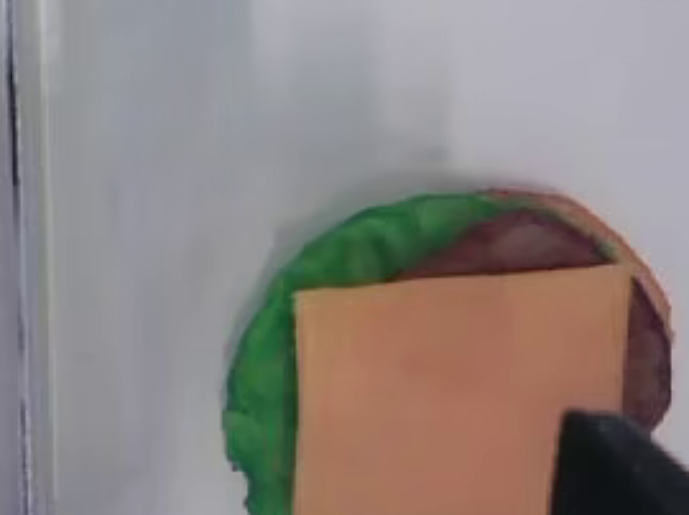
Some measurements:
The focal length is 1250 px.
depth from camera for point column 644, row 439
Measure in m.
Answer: 0.110m
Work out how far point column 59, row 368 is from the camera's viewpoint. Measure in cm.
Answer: 32.9cm
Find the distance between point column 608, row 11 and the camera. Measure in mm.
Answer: 355mm
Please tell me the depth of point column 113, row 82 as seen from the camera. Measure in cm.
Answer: 31.7cm
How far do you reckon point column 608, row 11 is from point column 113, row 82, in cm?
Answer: 14.1cm
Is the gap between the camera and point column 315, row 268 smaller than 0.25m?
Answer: No
